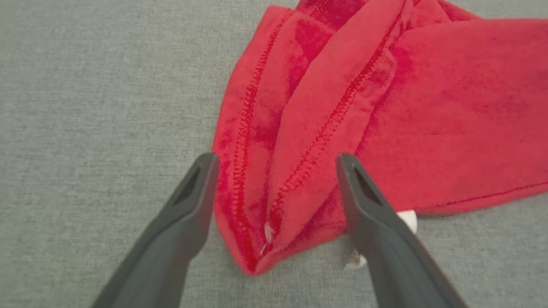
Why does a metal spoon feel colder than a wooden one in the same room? Metal conducts heat away from your hand faster than wood does.
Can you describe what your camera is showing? Two dark gripper fingers reach toward a folded piece of red cloth, with a small white tag-like piece beside it, on a grey surface.
Can you tell how far the surface at 412,300 is from the camera, in inches? It's about 2.4 inches away.
the surface at 427,25 further from lens than the surface at 154,244 Yes
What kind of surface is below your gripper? A flat grey, fabric-like surface
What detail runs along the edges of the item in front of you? Lines of zigzag-like stitching run along its edges.
